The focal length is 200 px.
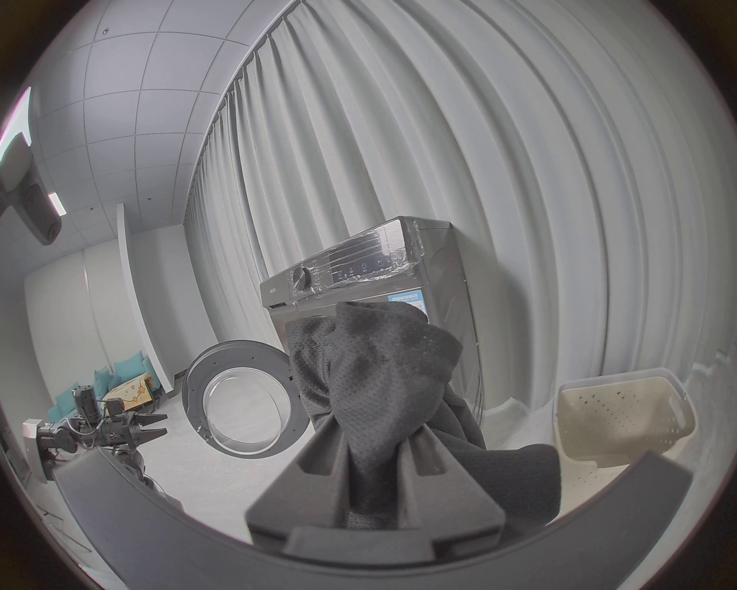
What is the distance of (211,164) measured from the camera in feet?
5.30

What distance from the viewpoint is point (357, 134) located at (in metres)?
0.81

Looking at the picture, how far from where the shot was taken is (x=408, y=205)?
748 millimetres

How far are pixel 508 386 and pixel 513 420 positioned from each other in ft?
0.49

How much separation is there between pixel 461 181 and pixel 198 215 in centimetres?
336.7

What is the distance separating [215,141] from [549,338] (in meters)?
3.07

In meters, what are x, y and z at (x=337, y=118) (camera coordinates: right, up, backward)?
(-0.158, 0.882, -0.793)

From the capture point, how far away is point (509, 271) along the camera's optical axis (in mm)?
609

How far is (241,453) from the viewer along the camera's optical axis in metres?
0.46

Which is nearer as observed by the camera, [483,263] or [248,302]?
[483,263]

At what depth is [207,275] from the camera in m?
2.55

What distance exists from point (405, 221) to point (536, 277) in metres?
0.53

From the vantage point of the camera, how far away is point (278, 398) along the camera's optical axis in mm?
585

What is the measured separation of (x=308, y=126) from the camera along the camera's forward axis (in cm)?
89.3

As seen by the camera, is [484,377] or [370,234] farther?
[484,377]

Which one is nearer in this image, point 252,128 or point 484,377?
point 484,377

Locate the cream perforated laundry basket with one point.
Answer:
(615, 419)

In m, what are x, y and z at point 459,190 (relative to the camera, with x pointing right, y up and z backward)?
(0.308, 0.354, -0.595)
